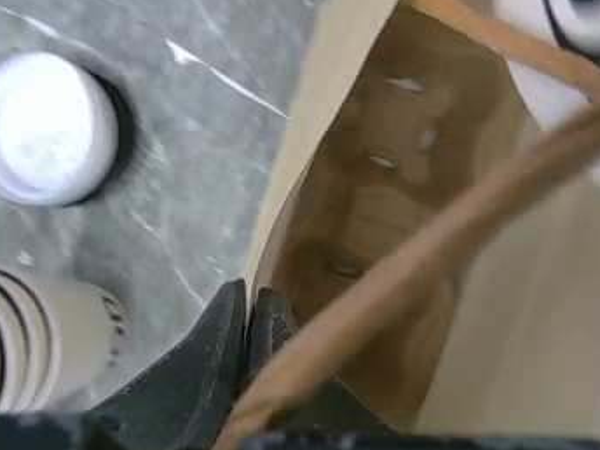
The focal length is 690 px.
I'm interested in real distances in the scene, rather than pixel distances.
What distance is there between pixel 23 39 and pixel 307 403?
0.47m

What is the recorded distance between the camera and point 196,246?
44.3 centimetres

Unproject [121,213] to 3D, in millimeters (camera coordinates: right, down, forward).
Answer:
(-120, -8, 456)

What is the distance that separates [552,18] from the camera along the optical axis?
0.11 m

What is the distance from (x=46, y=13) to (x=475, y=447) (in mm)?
509

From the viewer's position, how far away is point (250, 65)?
443 millimetres

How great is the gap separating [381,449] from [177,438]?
42 mm

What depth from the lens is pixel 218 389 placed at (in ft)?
0.29

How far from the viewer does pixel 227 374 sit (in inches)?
3.70

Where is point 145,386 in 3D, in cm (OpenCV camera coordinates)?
(-2.0, 2.1, 8.9)

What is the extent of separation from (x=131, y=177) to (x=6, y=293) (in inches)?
5.86

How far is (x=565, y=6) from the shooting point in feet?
0.35

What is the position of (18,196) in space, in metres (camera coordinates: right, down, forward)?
(-0.174, -0.018, 0.416)

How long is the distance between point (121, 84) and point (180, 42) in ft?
0.16

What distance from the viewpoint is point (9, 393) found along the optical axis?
11.96 inches

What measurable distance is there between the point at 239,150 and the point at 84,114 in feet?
0.32

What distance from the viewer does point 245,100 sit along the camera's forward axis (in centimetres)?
44.2

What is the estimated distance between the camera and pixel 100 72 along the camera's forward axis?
1.527 feet
